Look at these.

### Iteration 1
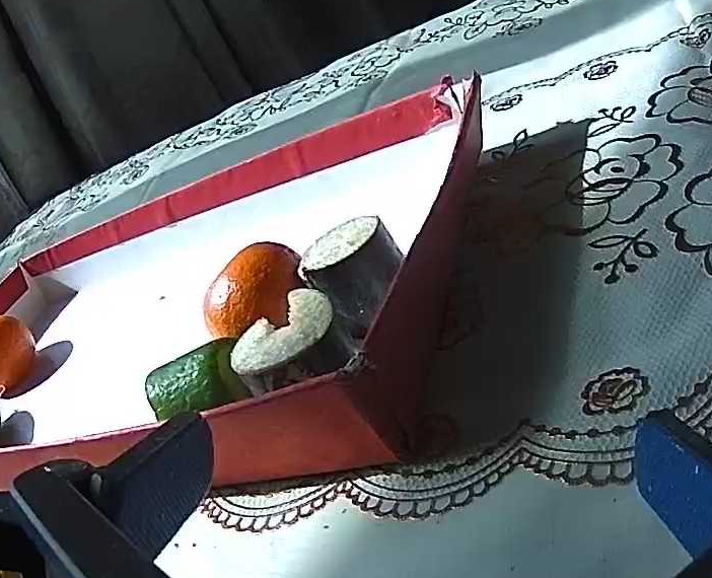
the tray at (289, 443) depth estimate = 21 centimetres
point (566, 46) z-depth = 42 centimetres

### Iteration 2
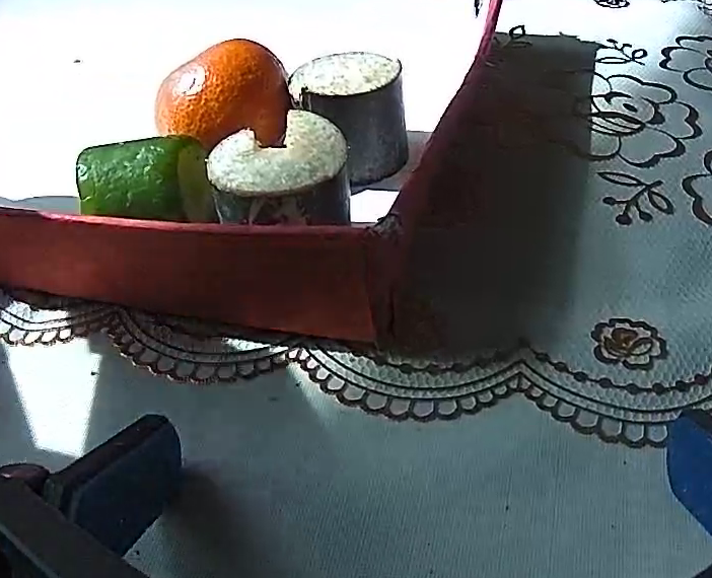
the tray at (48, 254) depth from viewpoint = 18 centimetres
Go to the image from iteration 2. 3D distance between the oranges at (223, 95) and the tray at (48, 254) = 7 centimetres
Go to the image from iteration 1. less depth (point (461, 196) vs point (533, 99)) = Point (461, 196)

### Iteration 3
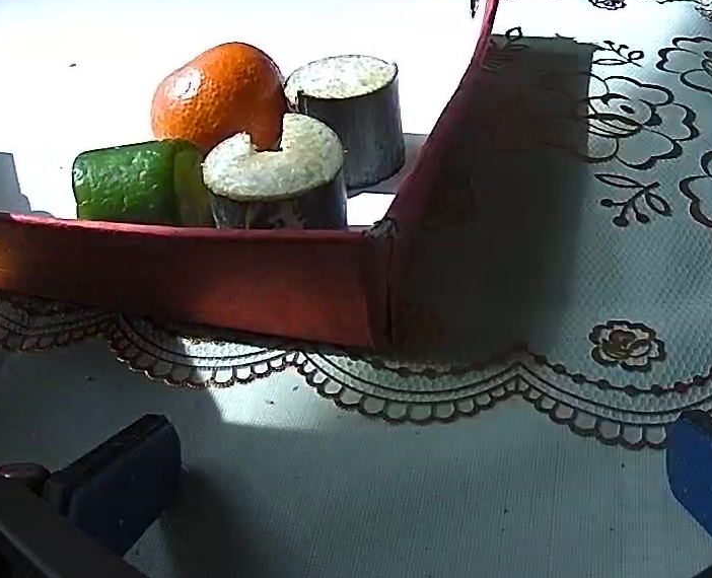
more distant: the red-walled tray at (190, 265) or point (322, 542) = The red-walled tray at (190, 265)
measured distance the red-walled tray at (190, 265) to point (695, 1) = 30 centimetres
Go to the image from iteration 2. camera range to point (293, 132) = 19 centimetres
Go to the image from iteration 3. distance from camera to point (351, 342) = 18 centimetres
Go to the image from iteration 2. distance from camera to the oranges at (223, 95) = 21 centimetres
